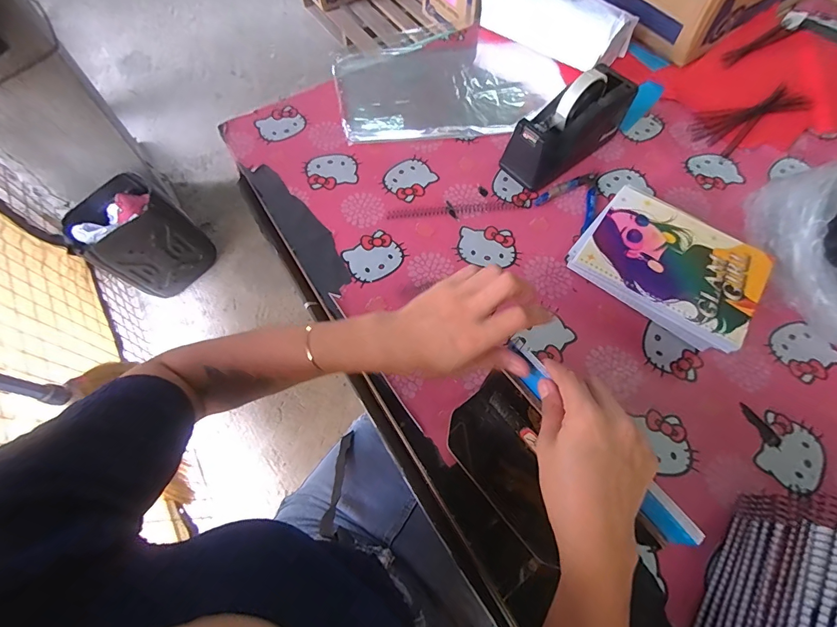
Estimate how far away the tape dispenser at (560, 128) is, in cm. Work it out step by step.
Endpoints: (507, 174), (630, 81)
Real size ≈ 22.9 cm
Size in the image = sqrt((630 - 507)^2 + (174 - 81)^2) = 154 px
Focal length ≈ 410 px
Distance = focal length * real size / size in the image = 410 * 22.9 / 154 = 61.0 cm
